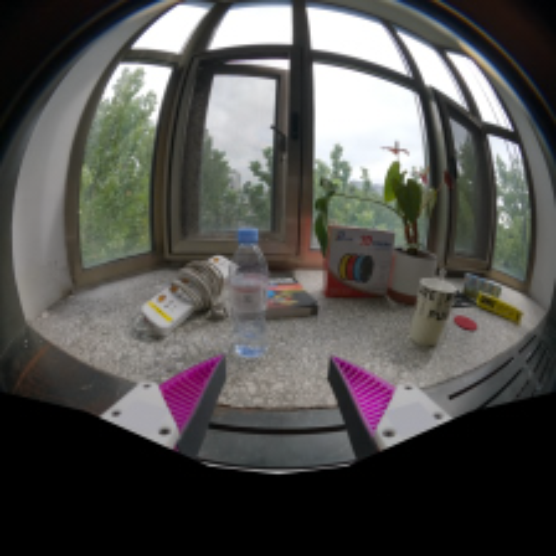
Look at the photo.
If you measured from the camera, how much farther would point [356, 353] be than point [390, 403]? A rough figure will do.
Roughly 29 cm
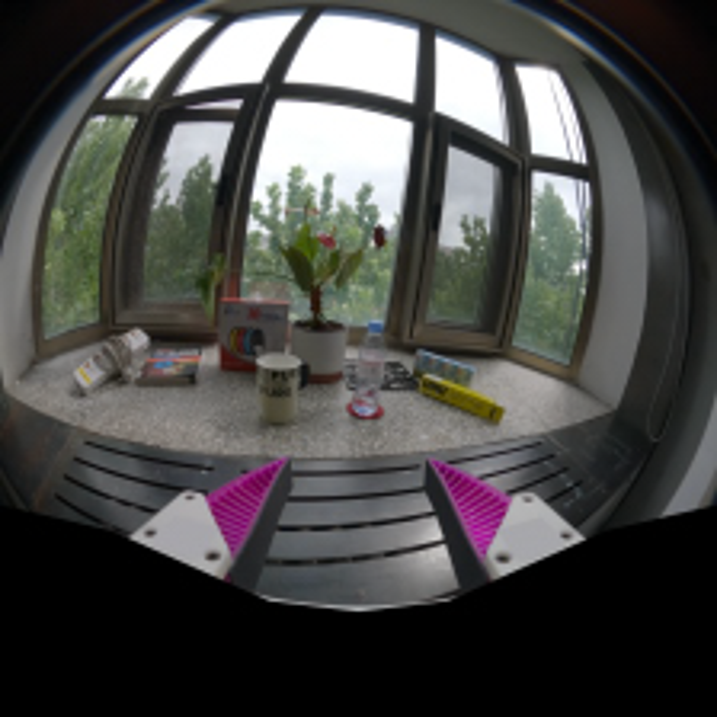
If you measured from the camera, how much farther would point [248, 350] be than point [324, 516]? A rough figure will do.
Roughly 42 cm
